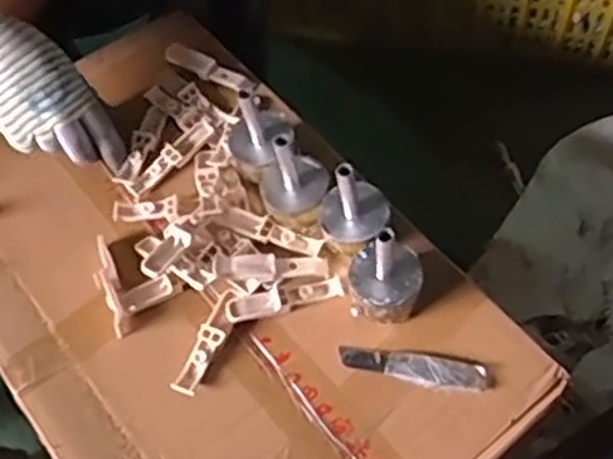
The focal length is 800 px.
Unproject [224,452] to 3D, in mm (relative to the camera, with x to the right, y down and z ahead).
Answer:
(-63, 174, 637)

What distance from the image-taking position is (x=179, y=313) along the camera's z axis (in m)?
0.710

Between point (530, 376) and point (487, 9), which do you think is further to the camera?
point (487, 9)

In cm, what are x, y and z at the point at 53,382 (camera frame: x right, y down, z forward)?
(-20.5, 12.5, 67.6)

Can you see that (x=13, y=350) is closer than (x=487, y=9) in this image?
Yes

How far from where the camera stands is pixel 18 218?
77.6 cm

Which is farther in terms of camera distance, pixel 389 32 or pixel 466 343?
pixel 389 32

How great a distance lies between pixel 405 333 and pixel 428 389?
0.055 m

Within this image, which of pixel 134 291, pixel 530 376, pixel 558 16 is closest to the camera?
pixel 530 376

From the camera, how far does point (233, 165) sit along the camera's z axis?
0.774m

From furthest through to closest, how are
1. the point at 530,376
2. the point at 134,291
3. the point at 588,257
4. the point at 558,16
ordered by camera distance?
the point at 558,16, the point at 588,257, the point at 134,291, the point at 530,376

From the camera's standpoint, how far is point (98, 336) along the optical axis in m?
0.699

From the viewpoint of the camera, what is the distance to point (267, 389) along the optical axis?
26.24 inches

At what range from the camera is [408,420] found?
640mm

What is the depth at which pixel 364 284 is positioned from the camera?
666 millimetres

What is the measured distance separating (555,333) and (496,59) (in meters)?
0.552

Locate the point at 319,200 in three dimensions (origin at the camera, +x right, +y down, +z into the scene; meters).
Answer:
(0.012, -0.026, 0.721)

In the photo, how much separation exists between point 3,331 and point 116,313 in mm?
95

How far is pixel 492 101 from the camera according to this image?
1289 millimetres

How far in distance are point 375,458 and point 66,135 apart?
0.405 meters

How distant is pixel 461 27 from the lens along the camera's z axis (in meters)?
1.215

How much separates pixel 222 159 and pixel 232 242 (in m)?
0.096

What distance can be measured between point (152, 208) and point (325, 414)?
0.848 feet
